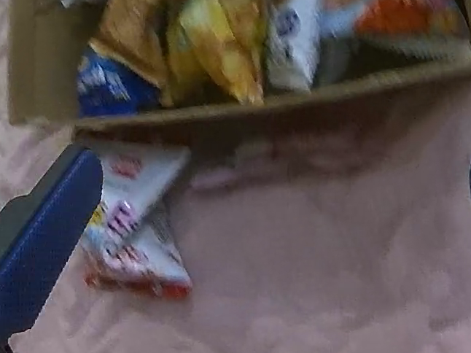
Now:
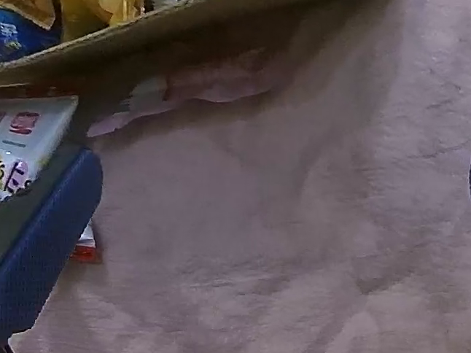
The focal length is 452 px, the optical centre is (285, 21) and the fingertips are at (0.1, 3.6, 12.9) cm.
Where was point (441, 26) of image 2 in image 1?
out of view
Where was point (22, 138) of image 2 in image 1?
[125, 181]
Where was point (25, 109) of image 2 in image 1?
[125, 154]
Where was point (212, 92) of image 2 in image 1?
[317, 158]
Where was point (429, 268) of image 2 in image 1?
out of view
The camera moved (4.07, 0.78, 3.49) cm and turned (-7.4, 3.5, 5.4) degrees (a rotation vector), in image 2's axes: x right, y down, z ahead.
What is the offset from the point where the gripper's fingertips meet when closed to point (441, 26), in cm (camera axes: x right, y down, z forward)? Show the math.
Same point in image 1: out of view, so can't triangulate
Estimated depth ≈ 17.5 cm
Right of the camera ≈ 6.3 cm
Down from the camera ≈ 0.2 cm
Offset = (right, down, depth) − fingertips = (6.3, 0.2, 17.5) − (0.1, 3.6, 12.9) = (6.2, -3.4, 4.6) cm
Between the fingers? no
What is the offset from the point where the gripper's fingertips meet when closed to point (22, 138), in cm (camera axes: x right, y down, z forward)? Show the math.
Same point in image 1: (125, 181)
Lens distortion: too large to triangulate
Estimated depth ≈ 19.8 cm
Right of the camera ≈ -13.5 cm
Down from the camera ≈ 6.0 cm
Offset = (right, down, depth) − fingertips = (-13.5, 6.0, 19.8) − (0.1, 3.6, 12.9) = (-13.6, 2.4, 6.9) cm
Between the fingers? no
